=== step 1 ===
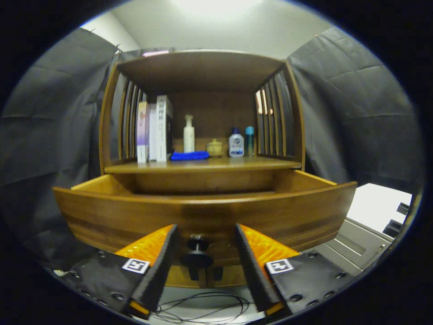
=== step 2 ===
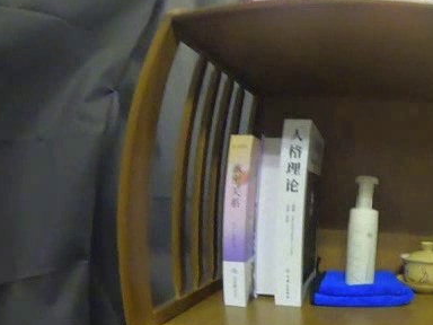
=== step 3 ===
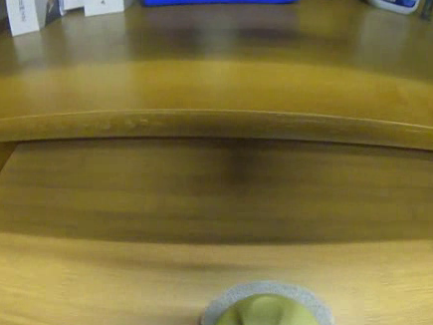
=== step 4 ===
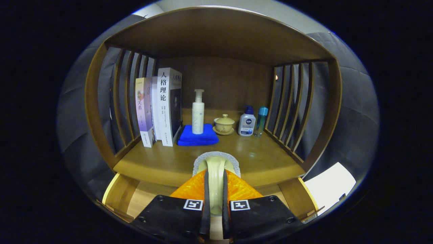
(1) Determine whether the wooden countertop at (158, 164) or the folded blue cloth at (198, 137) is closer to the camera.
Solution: The wooden countertop is closer.
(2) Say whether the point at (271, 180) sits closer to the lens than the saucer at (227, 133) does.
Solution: Yes.
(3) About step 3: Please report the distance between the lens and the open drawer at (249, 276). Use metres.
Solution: The depth is 0.183m.
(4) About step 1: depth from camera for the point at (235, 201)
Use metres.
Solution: Close to 0.160m.
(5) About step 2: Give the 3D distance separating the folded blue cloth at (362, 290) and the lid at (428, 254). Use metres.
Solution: About 0.139m apart.
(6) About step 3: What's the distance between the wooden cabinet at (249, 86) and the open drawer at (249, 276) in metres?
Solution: I get 0.124m.
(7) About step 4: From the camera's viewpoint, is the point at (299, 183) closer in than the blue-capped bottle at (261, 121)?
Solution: Yes.
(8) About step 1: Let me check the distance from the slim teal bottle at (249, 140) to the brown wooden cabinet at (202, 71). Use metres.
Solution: Estimated: 0.365m.
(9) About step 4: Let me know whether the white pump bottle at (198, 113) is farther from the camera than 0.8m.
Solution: No.
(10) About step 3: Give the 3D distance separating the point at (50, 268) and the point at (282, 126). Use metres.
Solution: Estimated: 0.178m.
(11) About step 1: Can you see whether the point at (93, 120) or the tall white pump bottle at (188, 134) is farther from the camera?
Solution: The farther one is the point at (93, 120).
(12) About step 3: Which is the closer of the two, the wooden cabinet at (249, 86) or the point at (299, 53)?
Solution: Looks like the wooden cabinet at (249, 86).
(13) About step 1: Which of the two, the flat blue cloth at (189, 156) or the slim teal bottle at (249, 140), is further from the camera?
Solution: The slim teal bottle, it's more distant.
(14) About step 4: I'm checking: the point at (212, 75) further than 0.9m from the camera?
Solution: No.
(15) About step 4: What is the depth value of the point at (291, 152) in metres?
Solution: Looks like 0.308m.
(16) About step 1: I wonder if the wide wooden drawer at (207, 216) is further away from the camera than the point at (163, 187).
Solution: No.
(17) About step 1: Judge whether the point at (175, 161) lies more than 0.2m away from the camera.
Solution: Yes.
